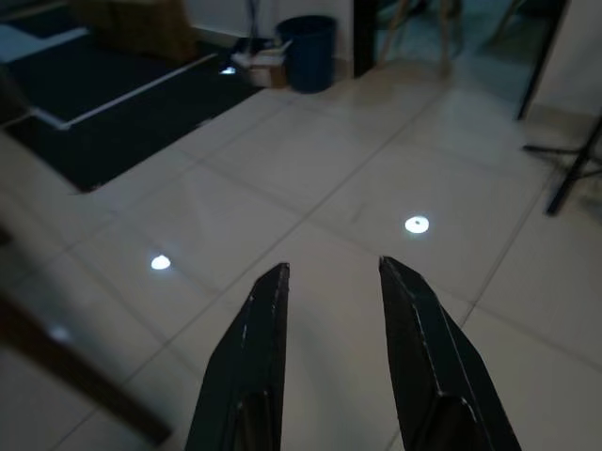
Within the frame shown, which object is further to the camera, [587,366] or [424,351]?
[587,366]

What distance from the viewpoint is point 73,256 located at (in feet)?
3.749

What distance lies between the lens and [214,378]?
7.2 cm

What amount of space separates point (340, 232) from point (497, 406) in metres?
1.056

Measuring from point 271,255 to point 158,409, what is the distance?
46.0cm

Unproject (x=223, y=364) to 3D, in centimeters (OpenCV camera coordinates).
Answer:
(-1.6, 2.6, 7.3)

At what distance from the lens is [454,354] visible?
0.073 m

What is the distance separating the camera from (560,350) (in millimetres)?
863

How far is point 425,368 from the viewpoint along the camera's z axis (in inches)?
2.84

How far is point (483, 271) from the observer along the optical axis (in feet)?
3.272

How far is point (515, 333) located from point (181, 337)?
790mm

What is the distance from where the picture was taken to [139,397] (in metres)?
0.854

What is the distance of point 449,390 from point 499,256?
3.538ft

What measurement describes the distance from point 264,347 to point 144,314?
101.9cm

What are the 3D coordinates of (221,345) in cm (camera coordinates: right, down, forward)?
(-1.7, 2.5, 7.9)

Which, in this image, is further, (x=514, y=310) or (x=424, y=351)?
(x=514, y=310)

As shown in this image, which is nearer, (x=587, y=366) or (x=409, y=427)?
(x=409, y=427)

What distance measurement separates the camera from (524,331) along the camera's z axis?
892 mm

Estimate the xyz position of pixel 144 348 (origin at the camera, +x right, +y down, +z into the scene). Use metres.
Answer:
(-0.389, 0.295, 0.927)

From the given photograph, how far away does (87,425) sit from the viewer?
826 mm

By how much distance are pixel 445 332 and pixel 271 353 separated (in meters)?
0.035
